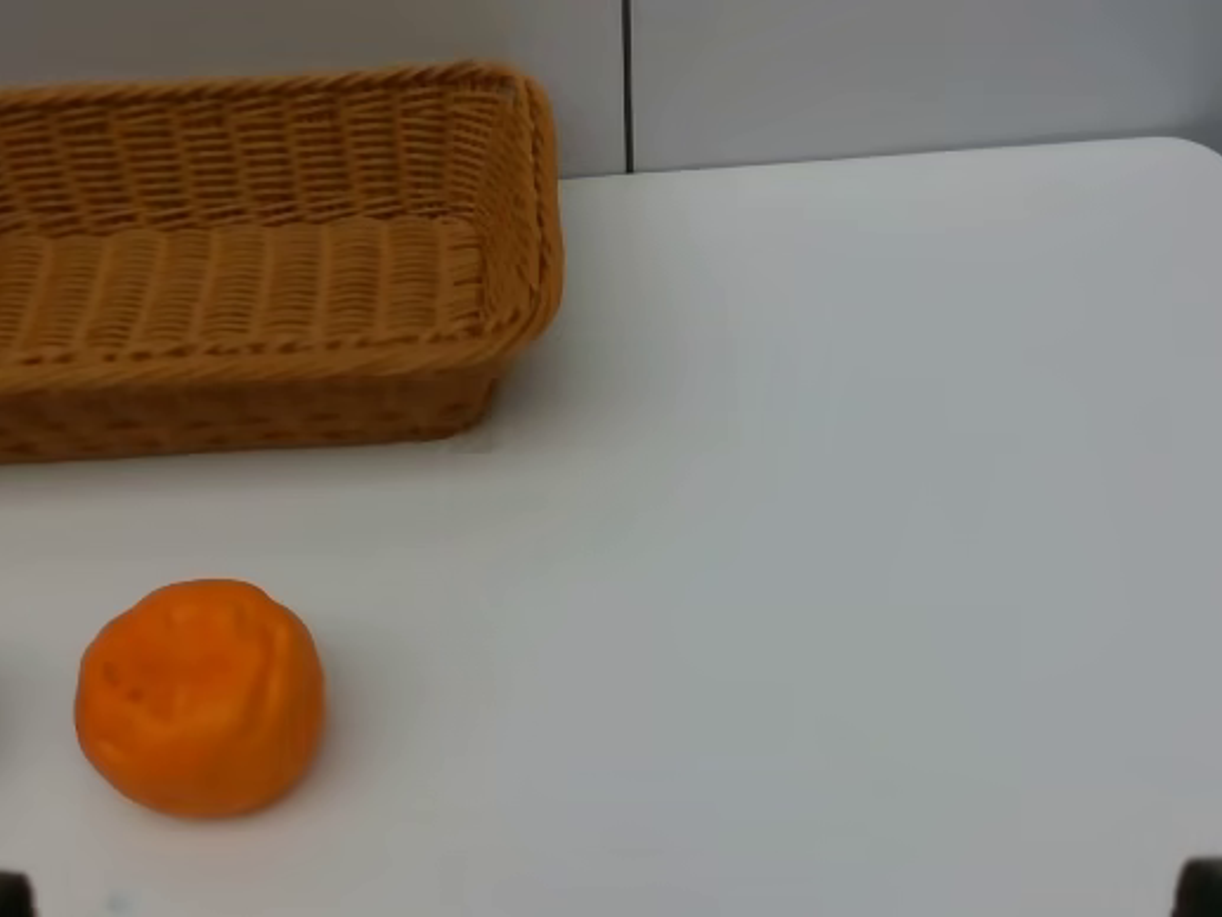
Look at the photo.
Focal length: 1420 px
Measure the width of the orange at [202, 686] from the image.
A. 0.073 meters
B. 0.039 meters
A
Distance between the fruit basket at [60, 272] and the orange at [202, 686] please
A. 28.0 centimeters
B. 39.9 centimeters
A
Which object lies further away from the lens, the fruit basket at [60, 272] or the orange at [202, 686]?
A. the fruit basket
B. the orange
A
